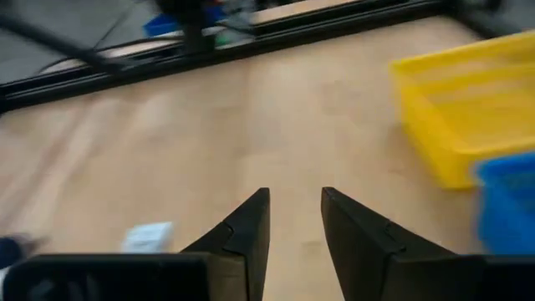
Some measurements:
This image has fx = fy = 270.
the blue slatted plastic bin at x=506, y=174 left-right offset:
122 millimeters right
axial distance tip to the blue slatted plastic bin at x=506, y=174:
41 millimeters
